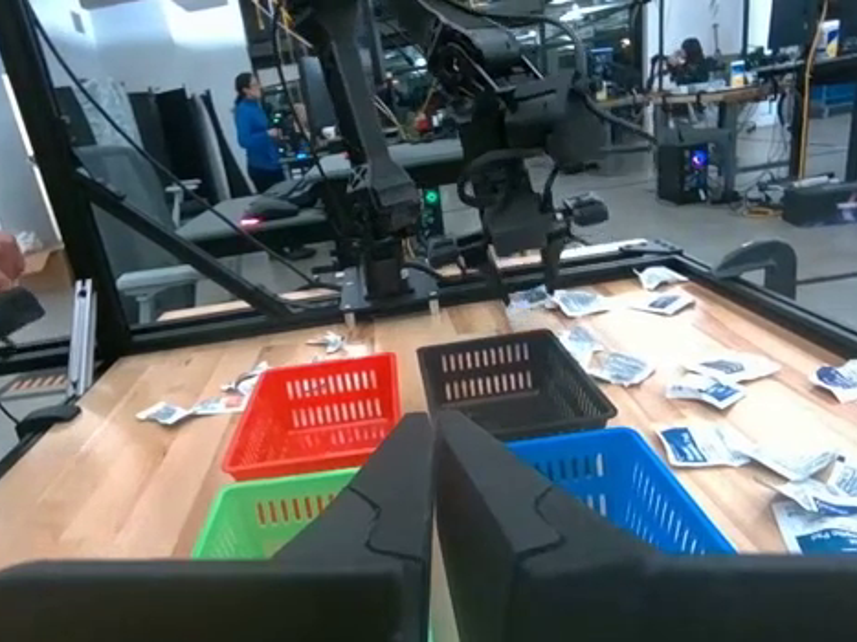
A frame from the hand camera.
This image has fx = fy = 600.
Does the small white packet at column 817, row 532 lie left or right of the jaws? Confirmed: right.
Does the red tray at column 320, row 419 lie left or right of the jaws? Confirmed: left.
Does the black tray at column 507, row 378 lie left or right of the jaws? Confirmed: right.
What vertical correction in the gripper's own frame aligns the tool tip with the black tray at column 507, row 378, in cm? You'd move 15.6 cm down.
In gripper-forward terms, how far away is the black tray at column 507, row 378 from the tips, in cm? That'd be 35.8 cm.
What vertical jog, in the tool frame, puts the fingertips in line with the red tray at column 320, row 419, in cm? It's 18.9 cm down in the gripper's frame.
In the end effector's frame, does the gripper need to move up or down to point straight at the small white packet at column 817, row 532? It's down.
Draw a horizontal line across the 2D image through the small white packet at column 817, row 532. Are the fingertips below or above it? In the 2D image, the fingertips are above the small white packet at column 817, row 532.
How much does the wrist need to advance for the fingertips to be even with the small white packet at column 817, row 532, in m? 0.160 m.
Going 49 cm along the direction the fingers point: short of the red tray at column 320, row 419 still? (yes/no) no
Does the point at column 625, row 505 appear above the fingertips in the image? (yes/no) No.
